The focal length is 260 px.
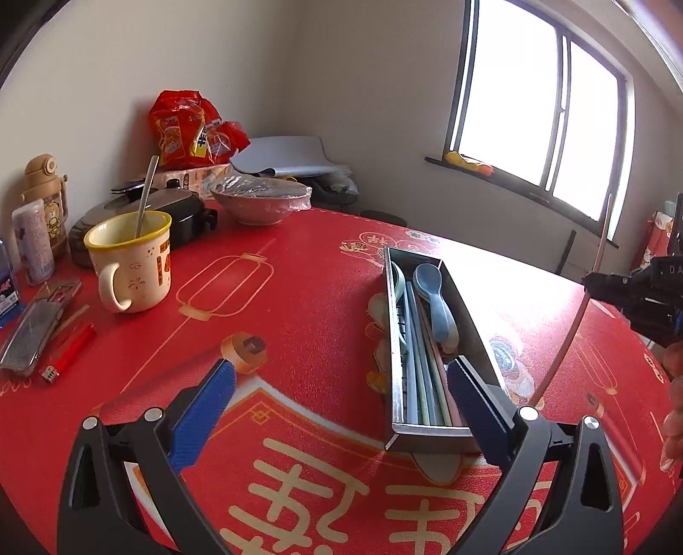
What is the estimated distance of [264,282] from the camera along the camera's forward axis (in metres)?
0.31

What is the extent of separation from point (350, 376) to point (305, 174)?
84.5 centimetres

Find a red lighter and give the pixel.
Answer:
[75,348]

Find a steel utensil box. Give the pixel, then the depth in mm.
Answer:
(466, 333), 243 mm

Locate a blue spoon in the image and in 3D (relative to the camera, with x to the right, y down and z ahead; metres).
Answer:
(436, 295), at (0.109, 0.012, 0.285)

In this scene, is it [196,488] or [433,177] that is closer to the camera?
[196,488]

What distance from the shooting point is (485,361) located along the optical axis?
0.637ft

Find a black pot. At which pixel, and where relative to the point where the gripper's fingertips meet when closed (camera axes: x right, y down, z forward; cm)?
(188, 214), offset (-24.0, -14.7, 23.0)

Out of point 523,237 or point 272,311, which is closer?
point 272,311

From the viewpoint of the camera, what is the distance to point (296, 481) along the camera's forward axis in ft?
0.41

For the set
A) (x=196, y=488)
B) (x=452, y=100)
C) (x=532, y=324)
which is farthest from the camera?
(x=452, y=100)

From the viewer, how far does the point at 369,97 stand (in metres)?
1.05

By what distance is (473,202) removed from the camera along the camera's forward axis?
1186mm

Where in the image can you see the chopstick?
(572, 333)

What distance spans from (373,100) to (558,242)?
1.32 metres

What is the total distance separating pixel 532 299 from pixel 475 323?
29.1 centimetres

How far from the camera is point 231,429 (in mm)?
146

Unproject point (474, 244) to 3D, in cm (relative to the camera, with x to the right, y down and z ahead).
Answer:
(73.3, -21.6, 128.0)

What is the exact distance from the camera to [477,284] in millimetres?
412

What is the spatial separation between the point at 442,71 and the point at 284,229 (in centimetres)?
121.7

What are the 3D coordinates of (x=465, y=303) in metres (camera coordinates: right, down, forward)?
(0.138, 0.021, 0.265)

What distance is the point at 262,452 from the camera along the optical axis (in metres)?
0.14

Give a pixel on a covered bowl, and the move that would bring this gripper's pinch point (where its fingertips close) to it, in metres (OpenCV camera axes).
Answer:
[261,201], offset (-0.128, -0.171, 0.274)
